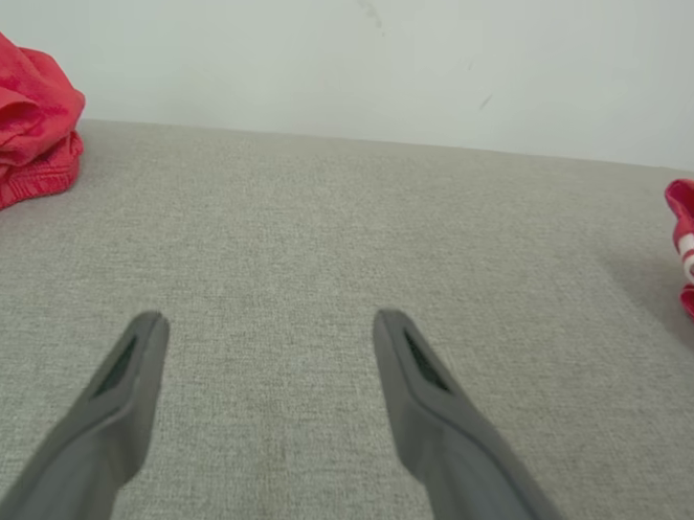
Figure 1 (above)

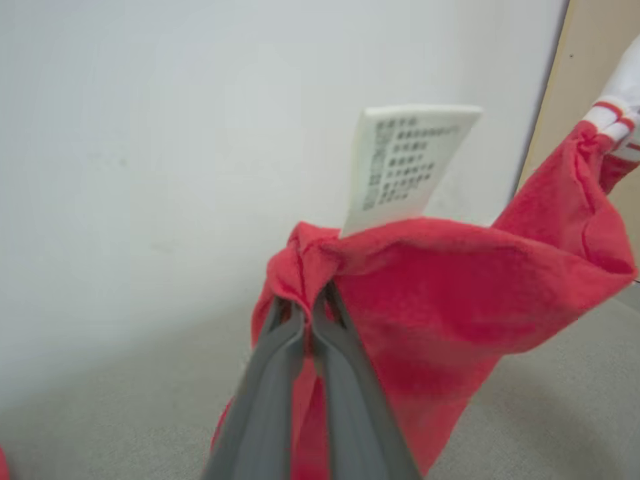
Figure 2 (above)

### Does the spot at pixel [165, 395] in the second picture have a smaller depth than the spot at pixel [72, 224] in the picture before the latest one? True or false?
false

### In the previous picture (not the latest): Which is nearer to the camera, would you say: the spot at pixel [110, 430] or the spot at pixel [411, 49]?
spot at pixel [110, 430]

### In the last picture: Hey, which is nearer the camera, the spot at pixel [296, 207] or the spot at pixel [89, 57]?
spot at pixel [89, 57]

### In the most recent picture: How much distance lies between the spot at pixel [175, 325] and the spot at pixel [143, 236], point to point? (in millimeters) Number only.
212

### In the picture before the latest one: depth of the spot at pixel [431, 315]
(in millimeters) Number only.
251

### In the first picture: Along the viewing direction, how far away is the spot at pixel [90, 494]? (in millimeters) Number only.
63

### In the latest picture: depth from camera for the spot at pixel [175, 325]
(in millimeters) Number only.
660

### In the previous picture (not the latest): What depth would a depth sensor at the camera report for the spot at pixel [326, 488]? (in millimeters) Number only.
178

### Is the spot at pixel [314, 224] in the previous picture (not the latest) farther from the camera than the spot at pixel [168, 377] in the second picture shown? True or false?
false

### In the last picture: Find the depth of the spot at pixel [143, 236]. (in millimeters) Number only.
550

